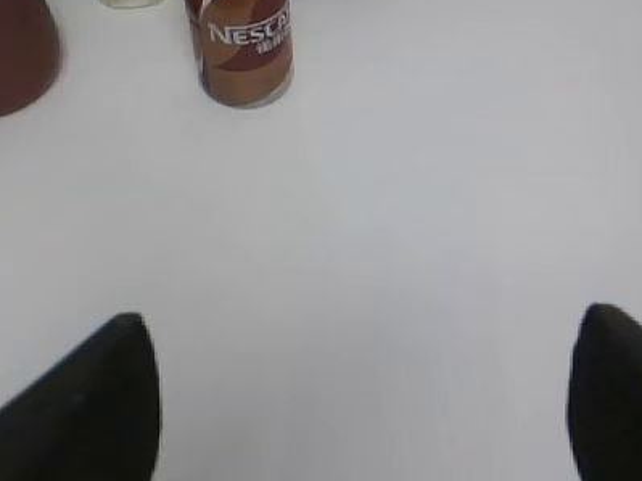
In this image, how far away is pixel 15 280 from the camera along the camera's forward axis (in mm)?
400

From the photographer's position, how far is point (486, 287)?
0.390 meters

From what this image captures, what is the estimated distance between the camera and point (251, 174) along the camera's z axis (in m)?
0.434

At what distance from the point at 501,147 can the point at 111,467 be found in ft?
1.211

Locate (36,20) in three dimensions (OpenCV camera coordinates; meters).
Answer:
(-0.155, -0.121, 0.443)

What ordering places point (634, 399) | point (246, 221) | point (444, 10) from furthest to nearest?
point (444, 10)
point (246, 221)
point (634, 399)

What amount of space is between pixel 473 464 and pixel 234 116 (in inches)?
9.27

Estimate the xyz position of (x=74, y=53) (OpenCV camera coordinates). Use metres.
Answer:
(-0.150, -0.114, 0.492)

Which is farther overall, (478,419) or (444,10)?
(444,10)

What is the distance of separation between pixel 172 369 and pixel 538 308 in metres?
0.176

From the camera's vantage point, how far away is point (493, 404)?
0.356m

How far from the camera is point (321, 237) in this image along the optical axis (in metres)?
0.409

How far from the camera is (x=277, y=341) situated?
377 millimetres

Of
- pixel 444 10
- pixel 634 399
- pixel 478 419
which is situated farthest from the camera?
pixel 444 10

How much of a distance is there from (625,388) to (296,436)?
0.873 feet

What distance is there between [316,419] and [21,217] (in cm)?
18.9

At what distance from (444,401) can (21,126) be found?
28.1 centimetres

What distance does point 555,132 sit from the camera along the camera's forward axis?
1.463 feet

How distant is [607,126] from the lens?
448mm

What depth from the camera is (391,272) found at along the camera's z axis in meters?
0.396

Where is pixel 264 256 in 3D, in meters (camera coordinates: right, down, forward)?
(-0.028, 0.008, 0.403)

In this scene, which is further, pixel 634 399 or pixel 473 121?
pixel 473 121

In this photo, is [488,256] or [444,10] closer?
[488,256]
